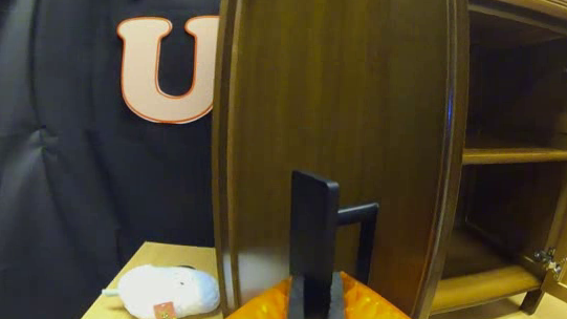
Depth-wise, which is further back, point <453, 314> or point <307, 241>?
point <453, 314>
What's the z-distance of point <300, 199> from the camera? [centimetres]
roughly 13.7cm
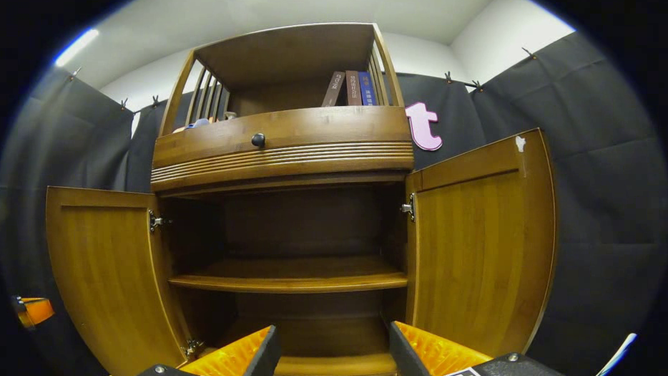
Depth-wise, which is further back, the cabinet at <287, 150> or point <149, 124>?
point <149, 124>
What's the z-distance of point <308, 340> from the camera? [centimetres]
roughly 58.4cm
